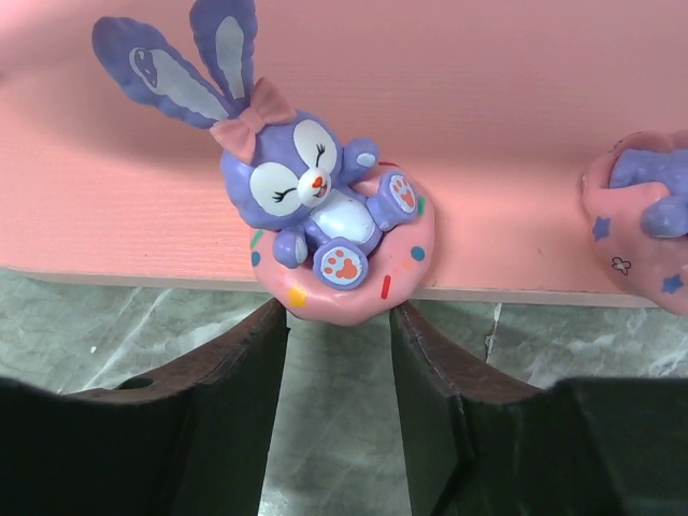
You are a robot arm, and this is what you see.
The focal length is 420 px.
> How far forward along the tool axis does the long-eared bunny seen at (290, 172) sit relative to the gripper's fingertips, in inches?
about 0.3 in
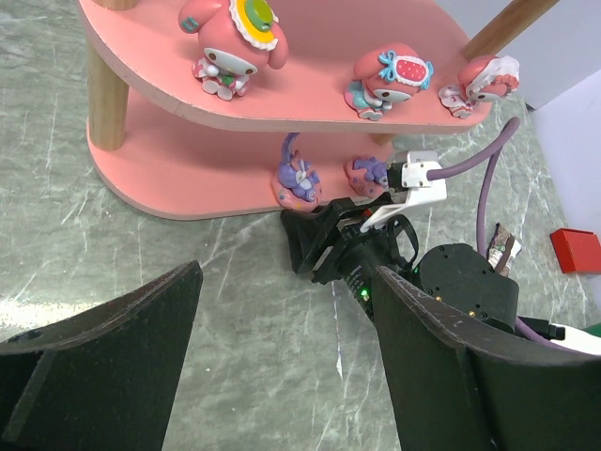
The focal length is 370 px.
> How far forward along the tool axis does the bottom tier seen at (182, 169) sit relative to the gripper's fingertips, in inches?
about 8.1 in
